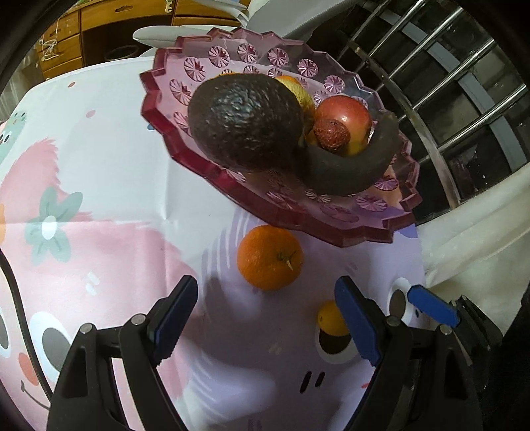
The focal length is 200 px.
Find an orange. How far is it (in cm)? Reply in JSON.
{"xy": [269, 252], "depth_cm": 12.3}
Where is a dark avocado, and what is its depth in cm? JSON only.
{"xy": [245, 121], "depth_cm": 8.1}
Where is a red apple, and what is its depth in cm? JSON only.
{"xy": [346, 109], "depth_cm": 15.5}
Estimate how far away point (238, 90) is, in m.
0.079
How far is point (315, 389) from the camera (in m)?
0.134
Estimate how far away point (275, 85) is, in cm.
8.2
